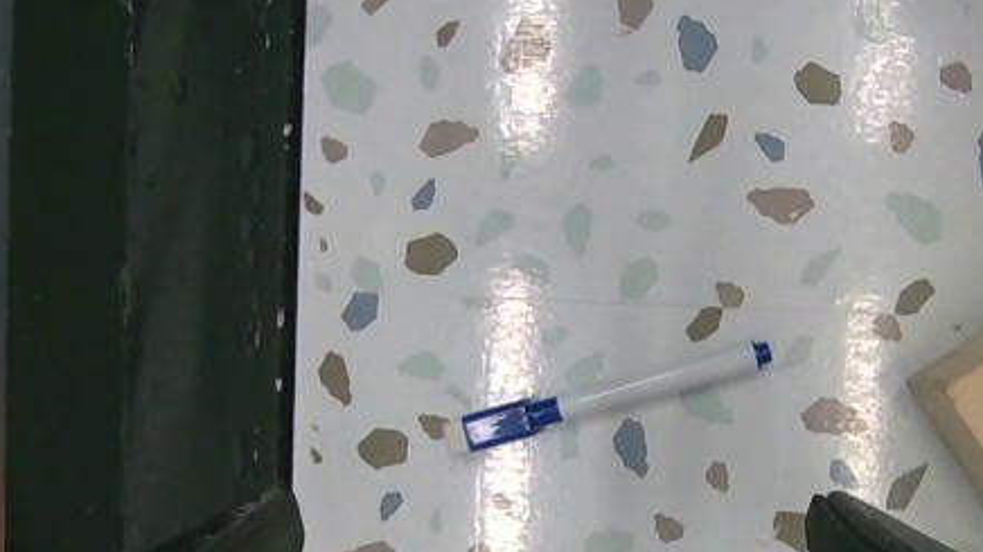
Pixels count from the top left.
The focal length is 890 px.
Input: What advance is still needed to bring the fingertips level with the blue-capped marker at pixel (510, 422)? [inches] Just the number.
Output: 4.2
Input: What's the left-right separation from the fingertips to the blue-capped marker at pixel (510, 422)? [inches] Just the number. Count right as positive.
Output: -0.6
